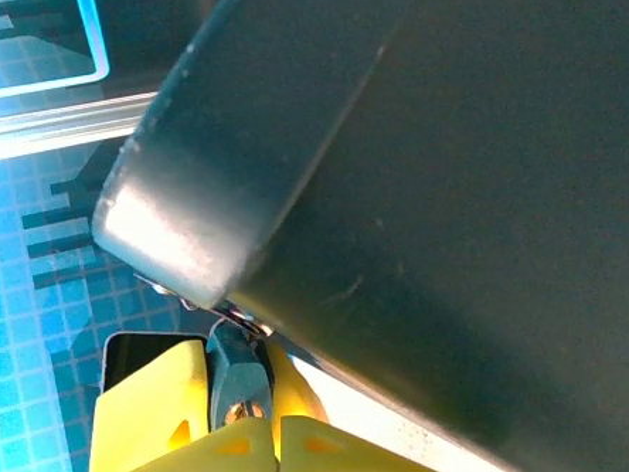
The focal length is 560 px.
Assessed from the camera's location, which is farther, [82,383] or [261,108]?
[82,383]

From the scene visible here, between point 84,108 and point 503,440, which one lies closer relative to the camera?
point 503,440

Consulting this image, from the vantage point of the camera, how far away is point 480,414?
7.6cm

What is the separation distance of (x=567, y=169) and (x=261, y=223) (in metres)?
0.037

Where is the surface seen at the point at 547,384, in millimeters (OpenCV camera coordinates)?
(30, 19, 73)

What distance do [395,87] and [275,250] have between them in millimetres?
23

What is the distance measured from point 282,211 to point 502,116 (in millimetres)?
28

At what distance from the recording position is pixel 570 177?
0.227ft

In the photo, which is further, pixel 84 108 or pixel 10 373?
pixel 84 108

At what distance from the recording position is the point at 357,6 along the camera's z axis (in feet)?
0.205

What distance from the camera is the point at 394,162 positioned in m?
0.066

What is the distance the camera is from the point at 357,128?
6.5 centimetres

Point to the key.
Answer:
(241, 411)

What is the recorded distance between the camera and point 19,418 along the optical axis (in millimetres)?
669

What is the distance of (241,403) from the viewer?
10.8cm

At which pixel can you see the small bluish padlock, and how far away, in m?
[237,383], 0.108 m

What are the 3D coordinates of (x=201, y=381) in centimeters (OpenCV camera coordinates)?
(-2.3, 3.0, 11.3)

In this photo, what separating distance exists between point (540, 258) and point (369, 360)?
0.025 m

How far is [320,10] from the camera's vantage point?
62mm
